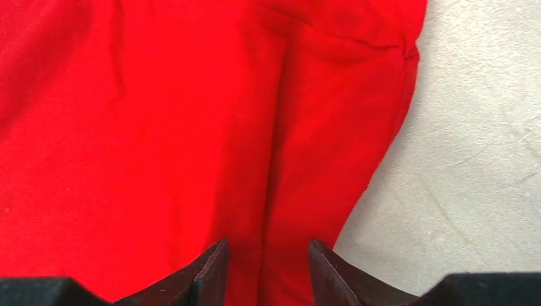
Operator: I want the one farther from the camera, the spot at pixel (x=285, y=118) or the spot at pixel (x=328, y=258).
Robot: the spot at pixel (x=285, y=118)
Operator: Of the spot at pixel (x=540, y=192) and the spot at pixel (x=163, y=23), which one is farther from the camera?
Robot: the spot at pixel (x=163, y=23)
Operator: How far does the spot at pixel (x=412, y=239) lie from the point of view of this shot?
Robot: about 14.9 cm
Operator: Guess how far the spot at pixel (x=85, y=273) is from the lens.
Robot: about 20.0 cm
Operator: Need depth of the spot at pixel (x=210, y=129) from the camera.
Robot: about 15.5 cm
Operator: How distant is the spot at pixel (x=412, y=239) from the spot at pixel (x=540, y=192)?
Robot: about 5.6 cm
Operator: I'm wondering how far the spot at pixel (x=163, y=23) is from the spot at pixel (x=328, y=258).
Robot: about 14.7 cm
